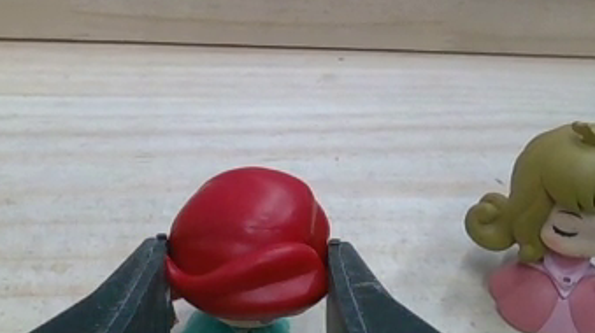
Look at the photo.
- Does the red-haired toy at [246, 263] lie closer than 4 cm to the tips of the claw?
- yes
